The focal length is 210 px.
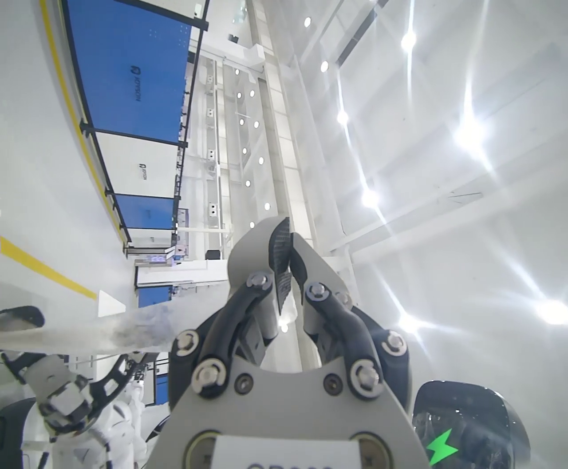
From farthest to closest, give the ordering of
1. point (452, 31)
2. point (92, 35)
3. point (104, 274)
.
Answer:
point (452, 31) → point (104, 274) → point (92, 35)

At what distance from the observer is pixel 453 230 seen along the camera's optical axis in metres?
5.63

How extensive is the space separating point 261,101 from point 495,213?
10419 millimetres

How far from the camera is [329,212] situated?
349.61 inches

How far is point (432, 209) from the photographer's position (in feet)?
20.23

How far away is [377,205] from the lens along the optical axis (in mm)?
7531

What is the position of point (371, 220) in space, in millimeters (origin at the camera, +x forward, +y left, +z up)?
(7674, -2961, 500)

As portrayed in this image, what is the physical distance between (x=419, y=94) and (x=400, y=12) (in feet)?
9.28

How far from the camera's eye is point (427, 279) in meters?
6.13

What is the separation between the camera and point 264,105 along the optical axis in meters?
10.41

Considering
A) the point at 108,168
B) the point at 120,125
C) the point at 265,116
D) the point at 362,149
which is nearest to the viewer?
the point at 120,125

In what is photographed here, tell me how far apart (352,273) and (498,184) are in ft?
16.55

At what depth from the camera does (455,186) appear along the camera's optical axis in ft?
18.25

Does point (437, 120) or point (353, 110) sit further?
point (353, 110)

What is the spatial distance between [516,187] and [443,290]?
3.08m

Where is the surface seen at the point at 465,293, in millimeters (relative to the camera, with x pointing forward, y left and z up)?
(5335, -4579, -1550)

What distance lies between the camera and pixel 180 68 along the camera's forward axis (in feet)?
6.30

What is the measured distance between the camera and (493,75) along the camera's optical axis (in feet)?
14.93

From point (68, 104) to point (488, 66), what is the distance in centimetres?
807.8

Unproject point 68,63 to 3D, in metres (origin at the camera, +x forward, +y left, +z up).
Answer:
(1.680, 1.999, 1.538)

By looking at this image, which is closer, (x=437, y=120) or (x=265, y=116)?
(x=437, y=120)

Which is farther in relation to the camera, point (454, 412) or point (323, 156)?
point (323, 156)

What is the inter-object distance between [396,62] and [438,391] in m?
9.20
